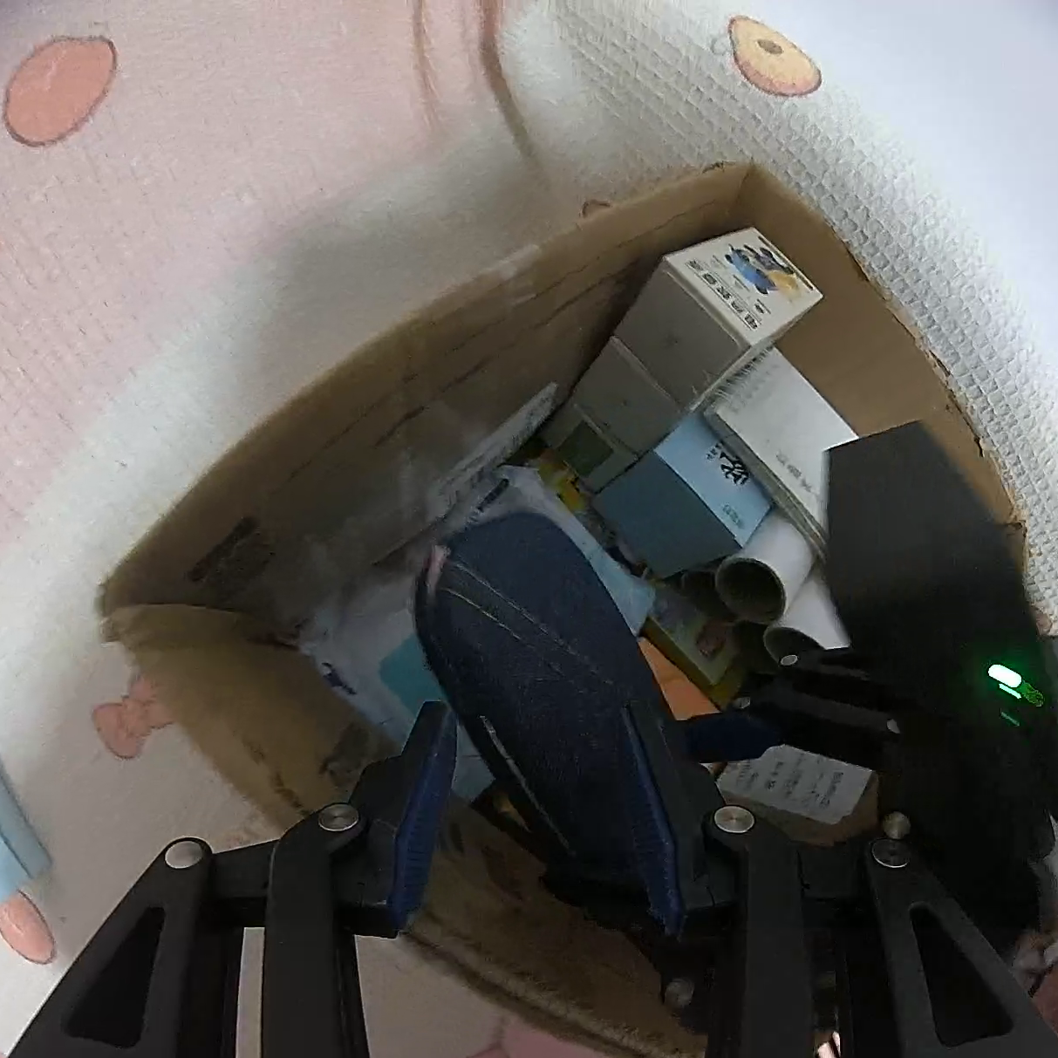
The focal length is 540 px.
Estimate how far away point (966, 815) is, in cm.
6.4
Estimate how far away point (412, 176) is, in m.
0.229
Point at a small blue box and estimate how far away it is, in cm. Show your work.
Location: (687, 506)
Endpoints: (643, 456), (728, 554)
Span in the image = sqrt((728 - 643)^2 + (554 - 456)^2) = 130 px
Actual span: about 5.2 cm
Distance from the camera = focal length * actual span / span in the image = 540 * 5.2 / 130 = 21.6 cm
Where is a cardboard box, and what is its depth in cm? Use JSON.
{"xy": [717, 301], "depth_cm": 14.7}
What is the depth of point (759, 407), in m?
0.197
